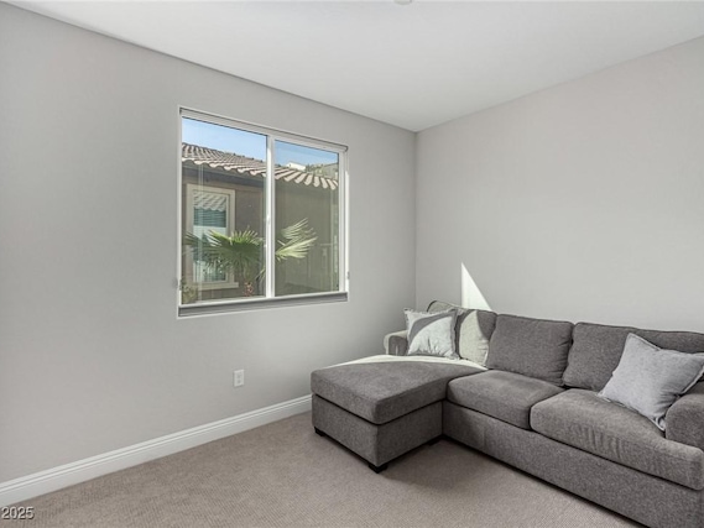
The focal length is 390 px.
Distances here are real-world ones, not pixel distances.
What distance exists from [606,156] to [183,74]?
3027 mm

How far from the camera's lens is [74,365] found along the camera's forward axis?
2.32m

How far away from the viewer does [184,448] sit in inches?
106

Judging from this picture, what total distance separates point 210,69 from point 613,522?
3620 mm

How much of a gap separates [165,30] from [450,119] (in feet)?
8.33

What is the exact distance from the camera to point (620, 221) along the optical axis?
2.72 meters

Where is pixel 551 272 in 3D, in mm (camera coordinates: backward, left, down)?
(-3109, -1597, 70)

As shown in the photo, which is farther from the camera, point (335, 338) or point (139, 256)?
point (335, 338)

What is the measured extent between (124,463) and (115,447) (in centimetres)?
12

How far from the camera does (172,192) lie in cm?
266

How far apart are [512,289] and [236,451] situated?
250 centimetres

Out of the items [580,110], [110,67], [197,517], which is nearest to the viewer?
[197,517]

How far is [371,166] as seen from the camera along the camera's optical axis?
12.5 ft

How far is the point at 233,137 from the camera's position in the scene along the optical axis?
3028 millimetres

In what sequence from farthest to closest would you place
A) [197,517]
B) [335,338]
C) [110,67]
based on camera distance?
[335,338] > [110,67] > [197,517]

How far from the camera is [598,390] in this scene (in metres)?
2.47

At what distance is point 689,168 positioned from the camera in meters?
2.43

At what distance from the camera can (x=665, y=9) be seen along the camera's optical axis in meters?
2.10

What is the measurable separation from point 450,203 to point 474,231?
0.40m

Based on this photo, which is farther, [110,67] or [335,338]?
[335,338]

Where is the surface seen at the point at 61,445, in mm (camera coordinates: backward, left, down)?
(-2278, 1659, 1039)

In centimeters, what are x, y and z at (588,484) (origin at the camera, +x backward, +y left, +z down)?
(-201, -123, 114)

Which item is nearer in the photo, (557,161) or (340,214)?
(557,161)
